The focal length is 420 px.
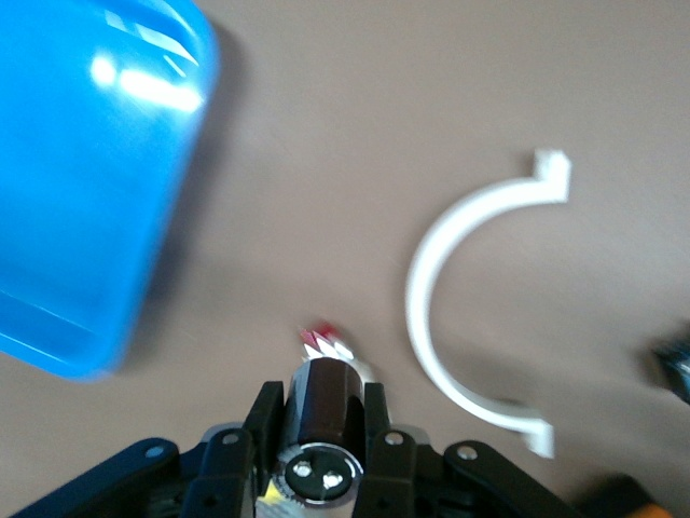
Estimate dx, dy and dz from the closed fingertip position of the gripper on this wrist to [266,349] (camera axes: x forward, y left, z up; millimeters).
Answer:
(142, 49, 0)

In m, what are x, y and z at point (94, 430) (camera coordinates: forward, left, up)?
(0.330, 0.202, -0.132)

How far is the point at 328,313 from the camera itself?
11.70 inches

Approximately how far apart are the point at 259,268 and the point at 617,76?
0.262m

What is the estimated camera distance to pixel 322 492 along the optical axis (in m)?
0.131

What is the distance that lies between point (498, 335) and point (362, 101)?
0.183m

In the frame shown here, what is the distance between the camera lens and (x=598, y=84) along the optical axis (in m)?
0.258

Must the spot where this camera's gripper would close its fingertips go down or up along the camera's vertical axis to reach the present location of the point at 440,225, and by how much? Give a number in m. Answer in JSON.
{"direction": "up", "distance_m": 0.087}

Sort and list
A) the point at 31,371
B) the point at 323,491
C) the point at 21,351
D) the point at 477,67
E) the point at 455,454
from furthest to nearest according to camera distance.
the point at 31,371, the point at 21,351, the point at 477,67, the point at 323,491, the point at 455,454

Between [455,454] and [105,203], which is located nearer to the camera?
[455,454]

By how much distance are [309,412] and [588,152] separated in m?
0.241

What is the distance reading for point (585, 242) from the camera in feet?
0.900

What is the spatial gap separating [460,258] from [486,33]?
0.142 metres

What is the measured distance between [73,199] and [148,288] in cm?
8.2

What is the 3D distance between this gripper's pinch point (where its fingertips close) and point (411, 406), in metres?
0.156

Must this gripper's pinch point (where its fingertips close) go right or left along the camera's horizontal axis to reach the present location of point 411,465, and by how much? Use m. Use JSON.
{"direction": "right", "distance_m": 0.026}

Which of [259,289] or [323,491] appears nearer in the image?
[323,491]

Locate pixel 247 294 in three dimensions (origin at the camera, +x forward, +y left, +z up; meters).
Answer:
(0.300, 0.072, -0.022)

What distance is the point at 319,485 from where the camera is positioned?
5.15 inches

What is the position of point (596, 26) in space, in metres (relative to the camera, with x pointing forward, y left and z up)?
(0.253, -0.152, 0.145)

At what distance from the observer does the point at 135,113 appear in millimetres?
282

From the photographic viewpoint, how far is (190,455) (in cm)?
11.7

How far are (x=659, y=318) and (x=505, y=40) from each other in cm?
21.0

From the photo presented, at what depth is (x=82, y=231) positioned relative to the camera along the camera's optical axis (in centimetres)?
30.0

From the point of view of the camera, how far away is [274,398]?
0.482 feet

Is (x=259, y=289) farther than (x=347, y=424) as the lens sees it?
Yes

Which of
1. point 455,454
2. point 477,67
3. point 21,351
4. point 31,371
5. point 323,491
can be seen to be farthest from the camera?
point 31,371
